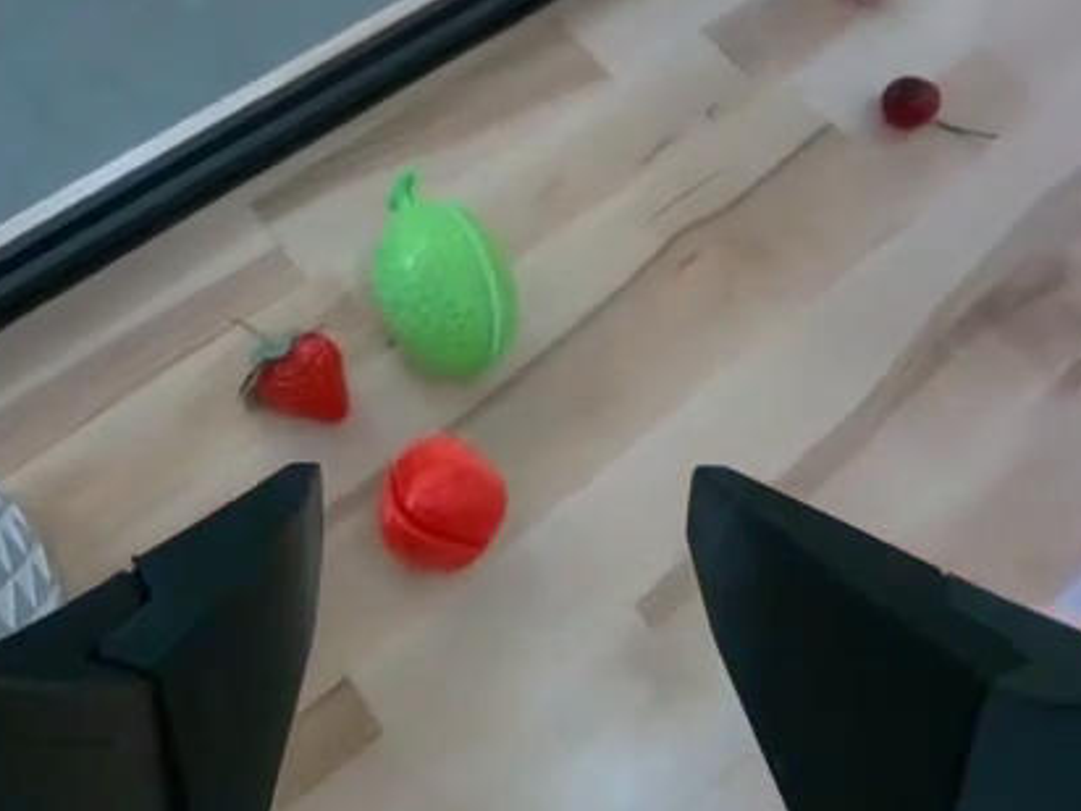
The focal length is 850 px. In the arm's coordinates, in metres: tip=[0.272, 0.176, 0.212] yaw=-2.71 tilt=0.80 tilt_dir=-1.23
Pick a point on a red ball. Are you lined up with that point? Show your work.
Red ball: pixel (444, 502)
Where the gripper would land if lowered vertically: (413, 661)
Error right in the picture ≈ 0.008 m
Error up in the picture ≈ 0.046 m
Picture right, in the arm's axes = (cos(yaw), sin(yaw)) = (cos(-2.71), sin(-2.71)) = (-0.908, -0.418)
Picture up, in the arm's axes = (-sin(yaw), cos(yaw)) = (0.418, -0.908)
Move = error right × picture right + error up × picture up = 0.008 × (-0.908, -0.418) + 0.046 × (0.418, -0.908) = (0.012, -0.045) m
Target = tip + move = (0.272, 0.176) + (0.012, -0.045) = (0.284, 0.131) m
Distance to move = √(0.012² + (-0.045)²) = 0.047 m
Lined up (within 0.02 m)? 0.047 ≥ 0.02, so no
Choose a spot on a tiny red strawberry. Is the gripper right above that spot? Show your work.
Tiny red strawberry: pixel (300, 376)
Where the gripper would land if lowered vertically: (413, 661)
Error right in the picture ≈ -0.042 m
Error up in the picture ≈ 0.092 m
Picture right, in the arm's axes = (cos(yaw), sin(yaw)) = (cos(-2.71), sin(-2.71)) = (-0.908, -0.418)
Picture up, in the arm's axes = (-sin(yaw), cos(yaw)) = (0.418, -0.908)
Move = error right × picture right + error up × picture up = -0.042 × (-0.908, -0.418) + 0.092 × (0.418, -0.908) = (0.077, -0.066) m
Target = tip + move = (0.272, 0.176) + (0.077, -0.066) = (0.349, 0.110) m
Distance to move = √(0.077² + (-0.066)²) = 0.101 m
Lined up (within 0.02 m)? 0.101 ≥ 0.02, so no
